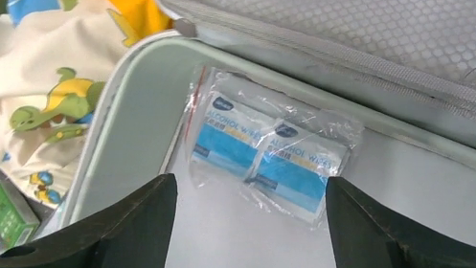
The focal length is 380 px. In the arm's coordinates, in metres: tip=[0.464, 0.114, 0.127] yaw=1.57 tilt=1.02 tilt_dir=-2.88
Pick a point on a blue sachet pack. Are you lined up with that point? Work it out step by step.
Blue sachet pack: pixel (265, 154)
Where the gripper would land if lowered straight down: (308, 180)
Gap right in the picture ≈ -0.028 m
Gap up in the picture ≈ 0.017 m
Picture right, in the arm's axes = (cos(yaw), sin(yaw)) = (cos(1.57), sin(1.57)) = (0.001, 1.000)
Picture up, in the arm's axes = (-sin(yaw), cos(yaw)) = (-1.000, 0.001)
Move = gap right × picture right + gap up × picture up = -0.028 × (0.001, 1.000) + 0.017 × (-1.000, 0.001) = (-0.017, -0.028) m
New position = tip + move = (0.464, 0.114) + (-0.017, -0.028) = (0.447, 0.086) m
Distance to move = √((-0.017)² + (-0.028)²) = 0.033 m
Lined up (within 0.02 m)? 0.033 ≥ 0.02, so no
